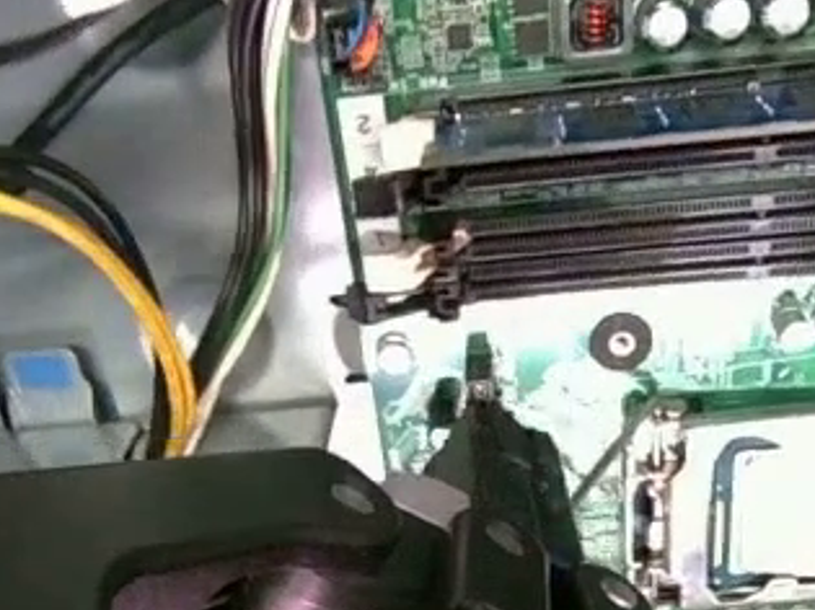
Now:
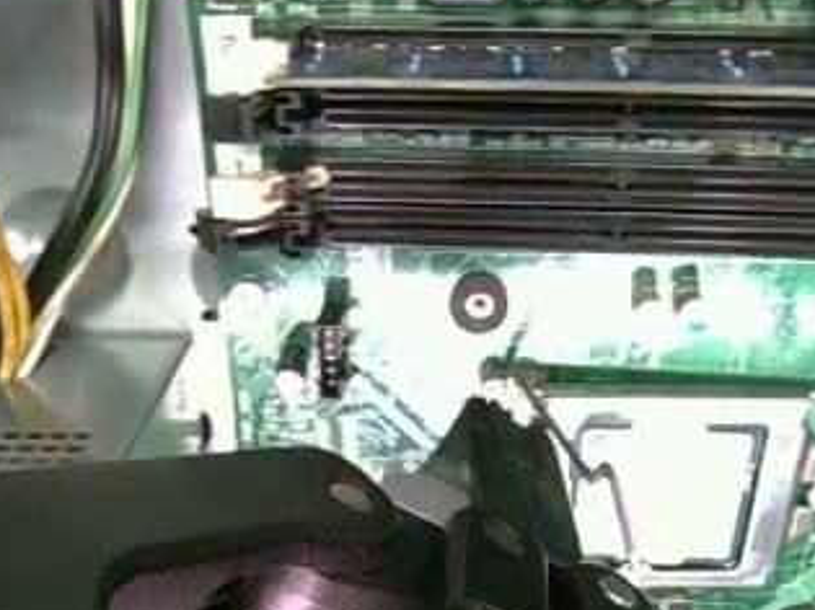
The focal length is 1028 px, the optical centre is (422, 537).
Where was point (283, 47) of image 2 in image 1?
[427, 125]
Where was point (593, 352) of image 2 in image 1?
[738, 377]
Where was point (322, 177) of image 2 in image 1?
[464, 239]
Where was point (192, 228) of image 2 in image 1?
[336, 299]
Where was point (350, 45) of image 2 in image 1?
[488, 113]
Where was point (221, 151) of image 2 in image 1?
[362, 226]
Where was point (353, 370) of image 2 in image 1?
hidden
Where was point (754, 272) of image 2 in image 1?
out of view
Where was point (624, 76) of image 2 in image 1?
[773, 116]
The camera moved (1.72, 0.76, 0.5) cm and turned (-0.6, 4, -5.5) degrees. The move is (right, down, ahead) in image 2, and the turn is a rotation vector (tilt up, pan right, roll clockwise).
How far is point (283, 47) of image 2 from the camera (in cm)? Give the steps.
Match in image 1: (427, 125)
Lens distortion: small
Without the rotation = (427, 125) rotated by (0.6, -4, 5.5) degrees = (395, 111)
Shift in x = 395 - 283 = 112 px
Pixels from centre = 395 - 422 = -27 px
Depth = (focal length × move right - pixels from centre × move ahead) / shift = (1028 × 1.72 - (-27) × 0.5) / 112 = (1768.16 - (-13.5)) / 112 = 1781.66 / 112 = 15.9 cm
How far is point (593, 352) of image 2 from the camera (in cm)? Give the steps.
Match in image 1: (738, 377)
Lens distortion: small
Without the rotation = (738, 377) rotated by (0.6, -4, 5.5) degrees = (676, 396)
Shift in x = 676 - 593 = 83 px
Pixels from centre = 676 - 422 = 254 px
Depth = (focal length × move right - pixels from centre × move ahead) / shift = (1028 × 1.72 - 254 × 0.5) / 83 = (1768.16 - 127) / 83 = 1641.16 / 83 = 19.8 cm
